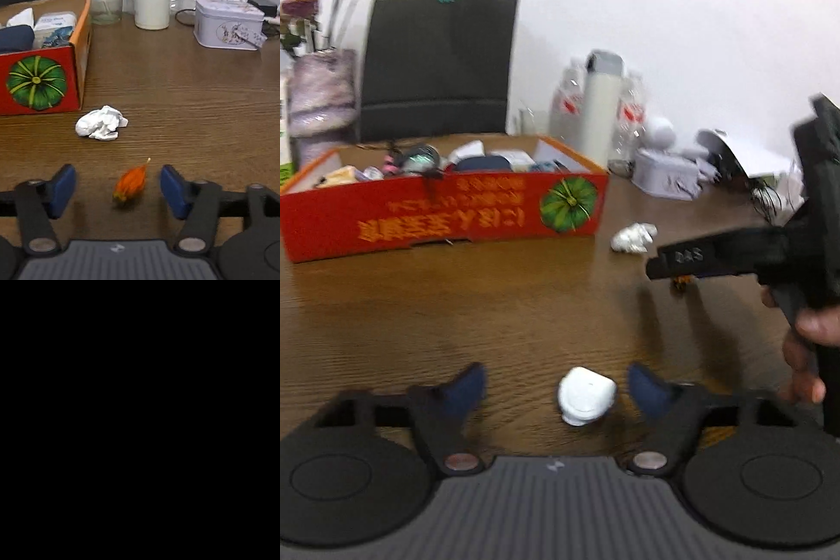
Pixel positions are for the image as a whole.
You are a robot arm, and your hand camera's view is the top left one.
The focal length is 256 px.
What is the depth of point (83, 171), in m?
0.190
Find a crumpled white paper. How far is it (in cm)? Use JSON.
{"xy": [101, 123], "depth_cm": 19.9}
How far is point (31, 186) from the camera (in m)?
0.090
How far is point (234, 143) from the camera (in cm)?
20.4
